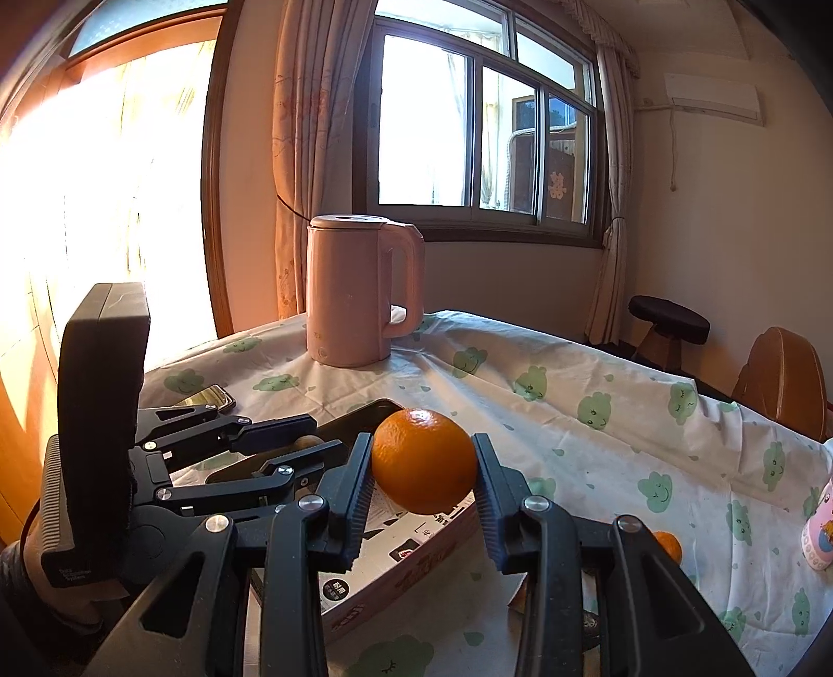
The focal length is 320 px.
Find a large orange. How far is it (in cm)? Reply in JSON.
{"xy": [423, 461], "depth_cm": 9.7}
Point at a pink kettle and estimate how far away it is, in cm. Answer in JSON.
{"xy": [351, 330], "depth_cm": 45.1}
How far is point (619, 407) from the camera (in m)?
0.33
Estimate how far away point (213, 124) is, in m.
0.66
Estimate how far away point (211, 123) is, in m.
0.66
